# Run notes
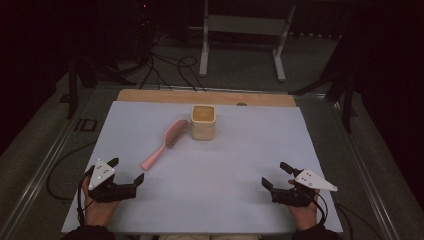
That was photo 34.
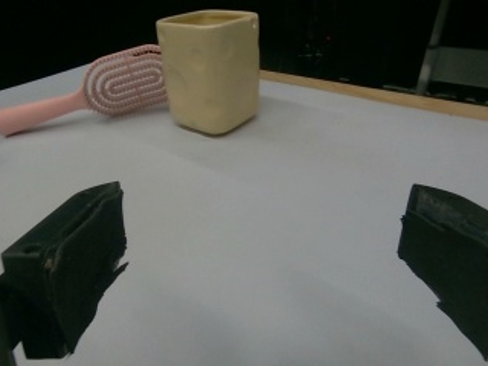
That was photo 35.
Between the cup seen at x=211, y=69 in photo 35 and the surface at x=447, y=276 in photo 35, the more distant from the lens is the cup seen at x=211, y=69 in photo 35.
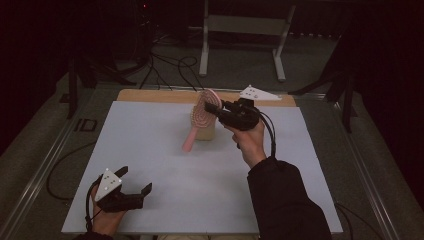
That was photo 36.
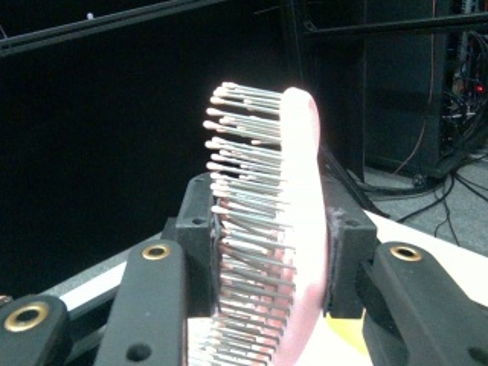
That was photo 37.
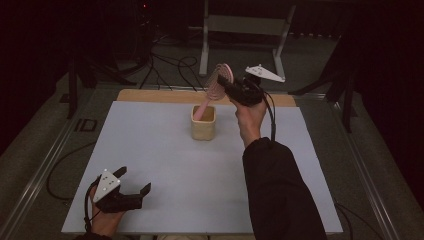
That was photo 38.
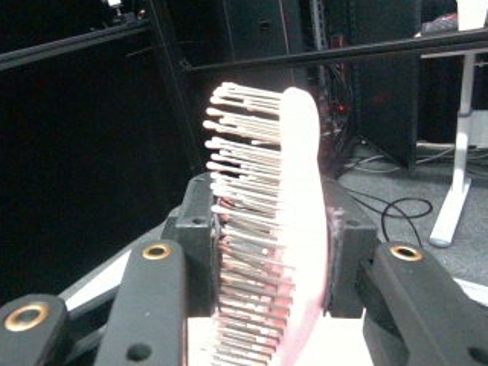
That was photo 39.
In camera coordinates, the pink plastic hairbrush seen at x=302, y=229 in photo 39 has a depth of 8.2 cm.
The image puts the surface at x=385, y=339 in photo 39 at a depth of 7.1 cm.
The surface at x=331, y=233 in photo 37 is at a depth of 8.3 cm.
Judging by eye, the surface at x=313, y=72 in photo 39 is 174.7 cm from the camera.
